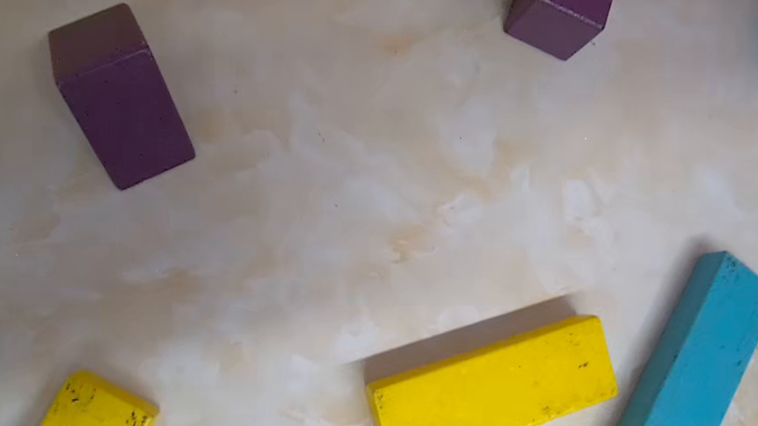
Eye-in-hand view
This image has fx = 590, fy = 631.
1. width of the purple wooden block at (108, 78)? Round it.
3 cm.
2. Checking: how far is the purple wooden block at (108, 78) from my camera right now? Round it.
18 cm.
